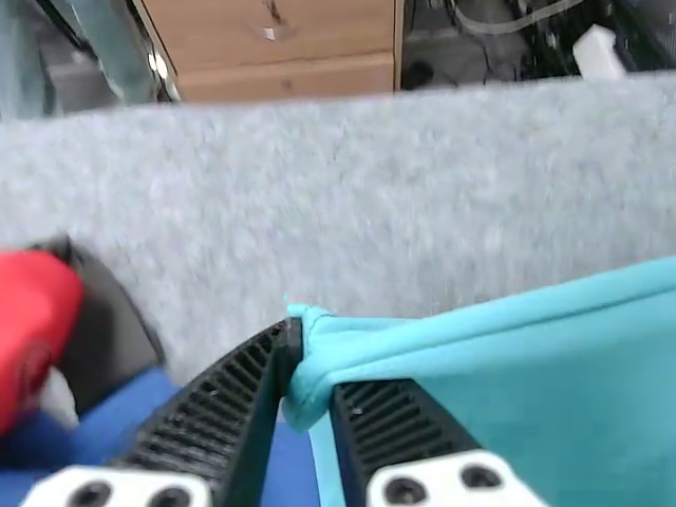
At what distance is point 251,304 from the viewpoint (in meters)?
0.251

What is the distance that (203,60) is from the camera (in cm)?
109.6

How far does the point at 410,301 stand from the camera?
0.800 ft

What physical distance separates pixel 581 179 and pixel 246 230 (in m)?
0.190

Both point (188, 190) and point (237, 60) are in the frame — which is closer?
point (188, 190)

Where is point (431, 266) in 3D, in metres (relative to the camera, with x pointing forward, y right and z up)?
(0.252, 0.055, -0.009)

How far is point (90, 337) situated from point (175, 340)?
1.73 inches

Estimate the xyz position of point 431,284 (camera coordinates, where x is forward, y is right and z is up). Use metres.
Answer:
(0.247, 0.054, -0.018)

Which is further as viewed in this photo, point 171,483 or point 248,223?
point 248,223

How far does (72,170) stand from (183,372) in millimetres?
156

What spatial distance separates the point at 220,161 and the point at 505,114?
17.8 cm

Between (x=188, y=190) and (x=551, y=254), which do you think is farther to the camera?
(x=188, y=190)

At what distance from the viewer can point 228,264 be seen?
26.3cm

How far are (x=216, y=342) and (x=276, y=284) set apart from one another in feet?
0.139

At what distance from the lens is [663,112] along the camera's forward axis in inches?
11.29

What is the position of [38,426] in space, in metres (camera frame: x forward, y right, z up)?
(0.210, -0.125, -0.077)

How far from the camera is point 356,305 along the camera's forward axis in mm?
245

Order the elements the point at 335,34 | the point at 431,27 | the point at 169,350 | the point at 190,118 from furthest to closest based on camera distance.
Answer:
the point at 431,27
the point at 335,34
the point at 190,118
the point at 169,350

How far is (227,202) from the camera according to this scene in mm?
282

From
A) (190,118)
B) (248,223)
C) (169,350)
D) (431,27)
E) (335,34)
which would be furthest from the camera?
(431,27)

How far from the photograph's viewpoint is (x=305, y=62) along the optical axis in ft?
3.615

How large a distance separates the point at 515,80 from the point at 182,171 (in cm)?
119.4

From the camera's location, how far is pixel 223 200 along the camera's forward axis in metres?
0.283
